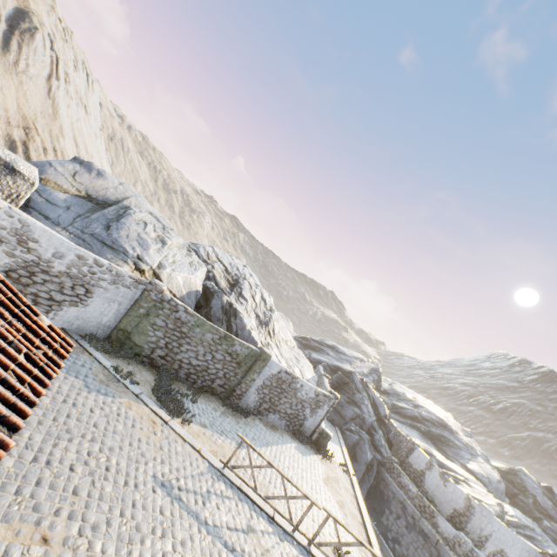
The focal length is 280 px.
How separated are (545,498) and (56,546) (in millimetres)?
45611

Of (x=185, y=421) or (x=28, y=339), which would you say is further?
(x=185, y=421)

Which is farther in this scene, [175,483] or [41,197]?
[41,197]

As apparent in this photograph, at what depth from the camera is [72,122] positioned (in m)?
32.0

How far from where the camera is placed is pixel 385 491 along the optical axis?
20.9 meters

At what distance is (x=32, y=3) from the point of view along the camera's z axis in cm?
2969

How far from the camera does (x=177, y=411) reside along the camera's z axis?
10.4 m

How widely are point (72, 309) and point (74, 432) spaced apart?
5.14 metres

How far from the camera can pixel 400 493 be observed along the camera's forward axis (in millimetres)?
19859

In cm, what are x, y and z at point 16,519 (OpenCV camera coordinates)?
(-444, 409, 473)

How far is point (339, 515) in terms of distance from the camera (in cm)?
1166

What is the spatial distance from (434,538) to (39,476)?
21659 mm

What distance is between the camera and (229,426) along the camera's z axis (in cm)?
1212

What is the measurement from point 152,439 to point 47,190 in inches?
439

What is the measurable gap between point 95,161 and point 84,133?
3319 mm

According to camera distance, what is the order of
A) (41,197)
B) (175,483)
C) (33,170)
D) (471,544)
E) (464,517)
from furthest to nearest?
(464,517) > (471,544) > (41,197) > (33,170) > (175,483)

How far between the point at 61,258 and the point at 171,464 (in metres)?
7.71

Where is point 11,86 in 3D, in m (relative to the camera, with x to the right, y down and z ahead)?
(-22.73, -16.35, 23.73)

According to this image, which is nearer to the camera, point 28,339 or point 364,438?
point 28,339

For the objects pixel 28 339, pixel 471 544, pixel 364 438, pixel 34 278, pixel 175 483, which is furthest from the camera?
pixel 364 438

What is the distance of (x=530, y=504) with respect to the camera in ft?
96.7

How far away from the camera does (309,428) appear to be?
16.6 meters

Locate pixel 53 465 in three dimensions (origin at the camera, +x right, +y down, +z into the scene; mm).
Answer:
(-4765, 3954, 5898)
